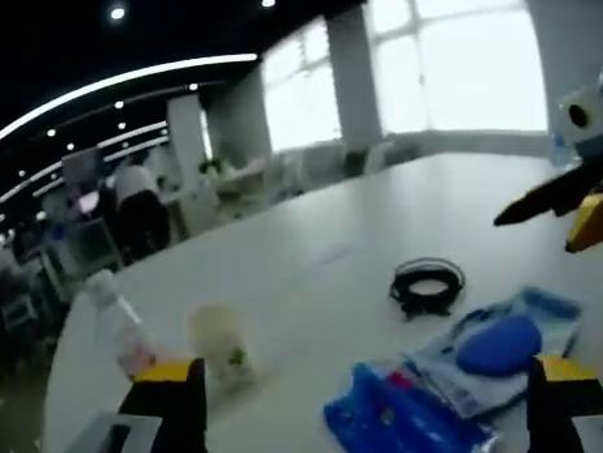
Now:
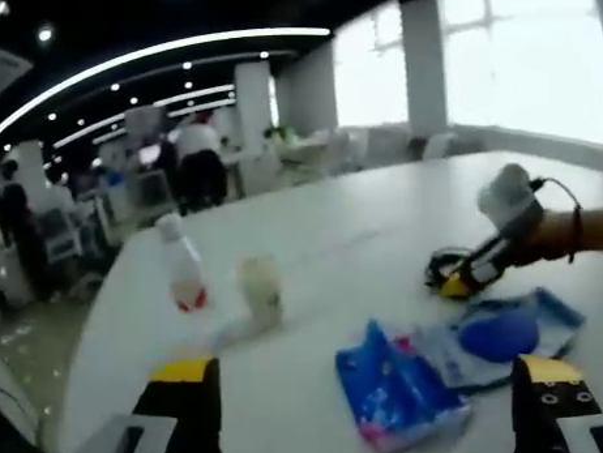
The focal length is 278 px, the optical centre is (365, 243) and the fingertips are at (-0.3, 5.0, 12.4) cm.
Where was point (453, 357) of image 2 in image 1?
[459, 383]
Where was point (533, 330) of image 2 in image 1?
[533, 332]
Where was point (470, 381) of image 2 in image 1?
[487, 406]
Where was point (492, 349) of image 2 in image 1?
[497, 363]
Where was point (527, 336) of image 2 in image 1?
[529, 339]
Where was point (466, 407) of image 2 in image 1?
[493, 438]
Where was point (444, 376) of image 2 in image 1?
[456, 408]
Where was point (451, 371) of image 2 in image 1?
[463, 400]
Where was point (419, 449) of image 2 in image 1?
out of view
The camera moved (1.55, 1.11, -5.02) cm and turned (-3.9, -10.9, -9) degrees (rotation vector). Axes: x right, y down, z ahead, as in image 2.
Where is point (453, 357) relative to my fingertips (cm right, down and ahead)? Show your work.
Match in image 1: (459, 383)
Lens distortion: noticeable, but triangulation still works here
With the camera's turn undone = (459, 383) rotated by (3.9, 10.9, 9) degrees = (494, 387)
Disparity in x = 494 - 453 = 41 px
Pixels from centre = 494 - 365 = 129 px
Depth = (focal length * move right - pixels from centre * move ahead) / disparity = (278 * 1.55 - 129 * (-5.02)) / 41 = (430.9 - (-647.58)) / 41 = 1078.48 / 41 = 26.3 cm
Right of the camera ~ 9.2 cm
Down from the camera ~ 11.8 cm
Offset = (right, down, depth) - fingertips = (9.2, 11.8, 26.3) - (-0.3, 5.0, 12.4) = (9.5, 6.8, 13.9) cm
Between the fingers? no
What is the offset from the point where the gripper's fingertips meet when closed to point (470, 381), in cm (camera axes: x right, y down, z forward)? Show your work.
Match in image 1: (487, 406)
Lens distortion: noticeable, but triangulation still works here
With the camera's turn undone = (487, 406) rotated by (3.9, 10.9, 9) degrees = (521, 418)
Disparity in x = 521 - 470 = 51 px
Pixels from centre = 521 - 365 = 156 px
Depth = (focal length * move right - pixels from centre * move ahead) / disparity = (278 * 1.55 - 156 * (-5.02)) / 51 = (430.9 - (-783.12)) / 51 = 1214.02 / 51 = 23.8 cm
Right of the camera ~ 10.5 cm
Down from the camera ~ 13.8 cm
Offset = (right, down, depth) - fingertips = (10.5, 13.8, 23.8) - (-0.3, 5.0, 12.4) = (10.8, 8.8, 11.4) cm
Between the fingers? no
